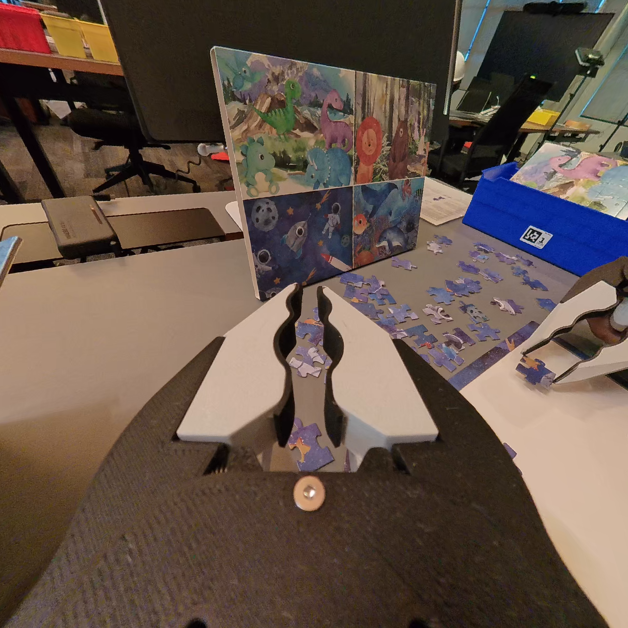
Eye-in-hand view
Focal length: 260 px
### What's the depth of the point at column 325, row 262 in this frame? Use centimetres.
35 cm

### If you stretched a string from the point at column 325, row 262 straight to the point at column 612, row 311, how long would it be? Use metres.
0.32 m

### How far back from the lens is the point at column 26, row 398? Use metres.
0.20 m

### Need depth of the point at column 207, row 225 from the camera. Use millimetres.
414 mm

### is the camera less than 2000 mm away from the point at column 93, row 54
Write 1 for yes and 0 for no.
1

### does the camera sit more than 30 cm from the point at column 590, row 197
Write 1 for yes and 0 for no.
1

